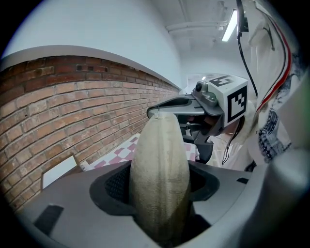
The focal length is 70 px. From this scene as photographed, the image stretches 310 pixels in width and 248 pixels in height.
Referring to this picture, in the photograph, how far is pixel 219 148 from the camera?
4.638ft

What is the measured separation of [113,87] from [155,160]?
62.2cm

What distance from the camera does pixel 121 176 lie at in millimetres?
75

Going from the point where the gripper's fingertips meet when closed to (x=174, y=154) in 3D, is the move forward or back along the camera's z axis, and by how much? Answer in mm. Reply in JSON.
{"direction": "back", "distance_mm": 24}

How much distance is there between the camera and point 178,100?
0.157m

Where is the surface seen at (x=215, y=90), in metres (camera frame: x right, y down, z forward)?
(0.102, -0.058, 0.095)

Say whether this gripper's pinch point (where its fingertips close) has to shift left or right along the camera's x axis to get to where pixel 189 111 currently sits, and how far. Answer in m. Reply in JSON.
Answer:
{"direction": "right", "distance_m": 0.050}

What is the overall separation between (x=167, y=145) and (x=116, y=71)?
0.693 m

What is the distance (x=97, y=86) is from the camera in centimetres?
38.3

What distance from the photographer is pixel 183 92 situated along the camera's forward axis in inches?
106.87

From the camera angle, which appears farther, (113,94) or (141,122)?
(141,122)

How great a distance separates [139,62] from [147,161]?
2.385ft

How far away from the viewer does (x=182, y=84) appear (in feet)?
8.390

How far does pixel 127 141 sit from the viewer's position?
0.650 m

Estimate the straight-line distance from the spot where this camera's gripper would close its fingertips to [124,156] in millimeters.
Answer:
458

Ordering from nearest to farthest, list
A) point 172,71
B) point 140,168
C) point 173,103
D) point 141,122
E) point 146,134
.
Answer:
1. point 140,168
2. point 146,134
3. point 173,103
4. point 141,122
5. point 172,71

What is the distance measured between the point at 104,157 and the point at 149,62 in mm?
970

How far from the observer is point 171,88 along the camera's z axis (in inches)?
71.97

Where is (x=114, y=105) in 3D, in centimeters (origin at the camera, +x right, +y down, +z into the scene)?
(-31.5, -16.2, 53.1)

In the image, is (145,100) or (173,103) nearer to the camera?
(173,103)

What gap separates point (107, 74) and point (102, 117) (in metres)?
0.319

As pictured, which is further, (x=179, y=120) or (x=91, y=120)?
(x=91, y=120)

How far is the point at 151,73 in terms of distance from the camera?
79.3 cm

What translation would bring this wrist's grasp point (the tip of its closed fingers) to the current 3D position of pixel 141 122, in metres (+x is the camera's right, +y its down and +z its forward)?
(-0.164, -0.093, 0.763)

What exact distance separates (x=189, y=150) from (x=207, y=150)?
0.572m

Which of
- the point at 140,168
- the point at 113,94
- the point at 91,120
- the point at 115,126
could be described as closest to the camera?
the point at 140,168

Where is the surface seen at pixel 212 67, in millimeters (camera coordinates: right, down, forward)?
(2104, -2137, 1850)
